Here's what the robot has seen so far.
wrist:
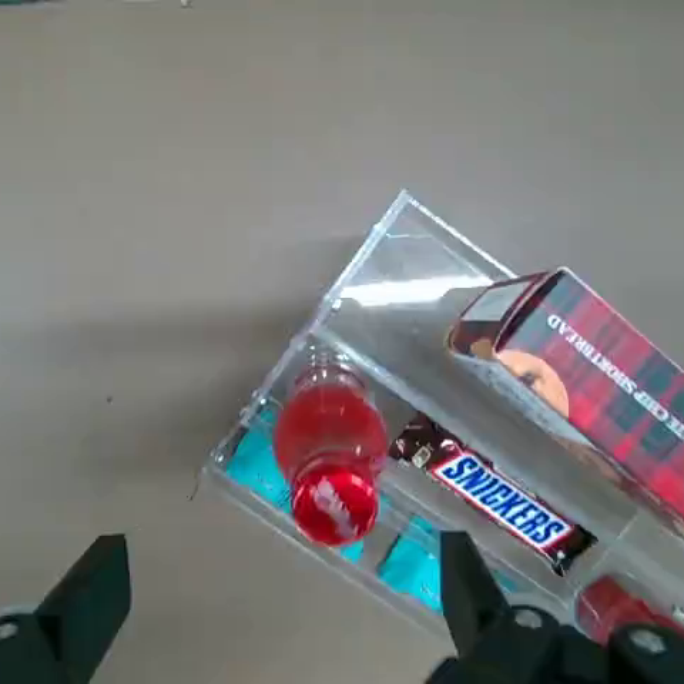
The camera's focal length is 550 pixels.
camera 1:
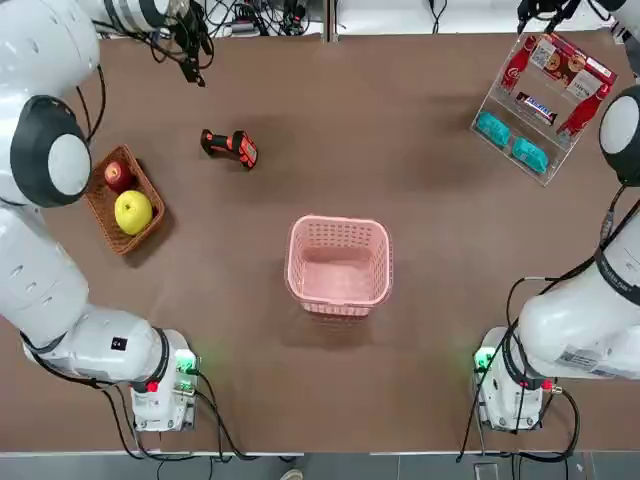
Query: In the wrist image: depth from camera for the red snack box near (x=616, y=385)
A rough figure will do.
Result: ~19 centimetres
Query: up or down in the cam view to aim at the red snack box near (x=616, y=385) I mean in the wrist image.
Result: up
